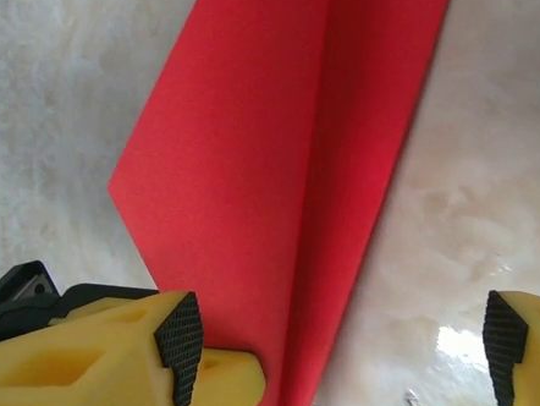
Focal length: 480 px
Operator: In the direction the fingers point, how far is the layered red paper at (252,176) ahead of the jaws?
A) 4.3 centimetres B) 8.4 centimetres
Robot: A)
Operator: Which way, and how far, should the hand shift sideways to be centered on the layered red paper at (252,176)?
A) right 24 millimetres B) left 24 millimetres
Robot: B)
